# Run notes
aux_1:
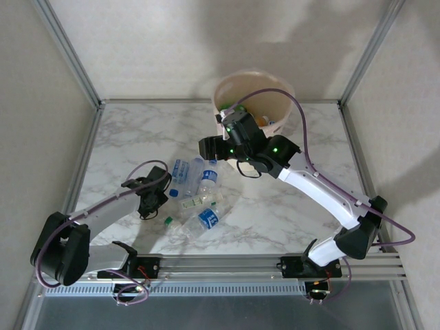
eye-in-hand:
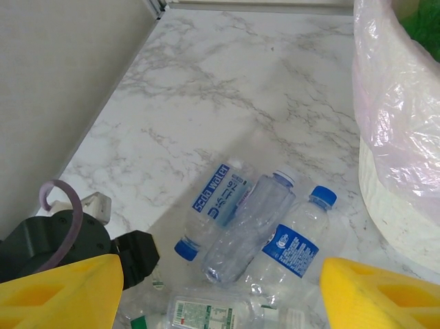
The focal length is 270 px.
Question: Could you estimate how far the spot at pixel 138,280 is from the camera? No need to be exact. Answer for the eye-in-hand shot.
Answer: The spot at pixel 138,280 sits about 33 centimeters away.

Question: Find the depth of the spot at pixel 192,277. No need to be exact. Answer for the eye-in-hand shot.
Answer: That's 40 centimeters.

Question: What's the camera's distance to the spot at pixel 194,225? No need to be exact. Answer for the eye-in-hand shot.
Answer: It's roughly 38 centimeters from the lens.

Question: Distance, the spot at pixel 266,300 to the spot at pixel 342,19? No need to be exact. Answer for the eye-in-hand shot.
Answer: roughly 48 centimeters

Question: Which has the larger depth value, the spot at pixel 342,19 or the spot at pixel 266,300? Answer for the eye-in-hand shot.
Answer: Probably the spot at pixel 342,19.

